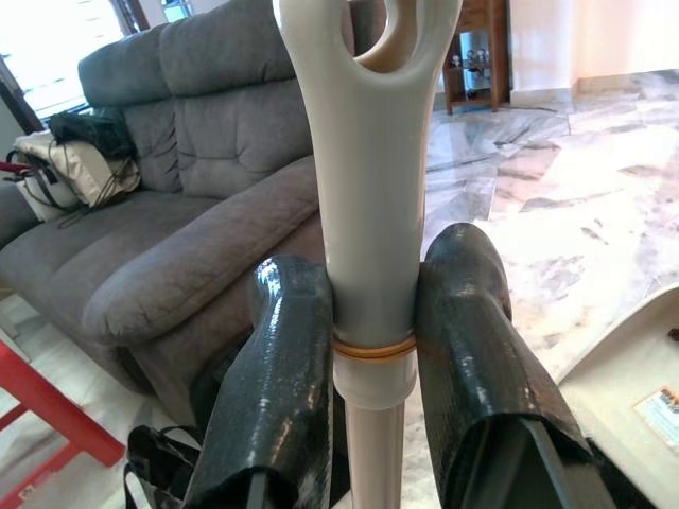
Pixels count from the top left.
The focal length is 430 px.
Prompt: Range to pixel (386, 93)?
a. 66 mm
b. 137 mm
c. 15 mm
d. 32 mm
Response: a.

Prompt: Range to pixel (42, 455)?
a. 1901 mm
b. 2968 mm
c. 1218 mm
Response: c.

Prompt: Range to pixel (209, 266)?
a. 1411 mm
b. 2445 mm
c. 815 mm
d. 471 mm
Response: c.

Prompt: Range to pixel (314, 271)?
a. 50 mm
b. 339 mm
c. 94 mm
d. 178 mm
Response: c.

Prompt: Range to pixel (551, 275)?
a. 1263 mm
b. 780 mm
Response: a.

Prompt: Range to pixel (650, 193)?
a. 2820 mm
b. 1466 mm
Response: b.

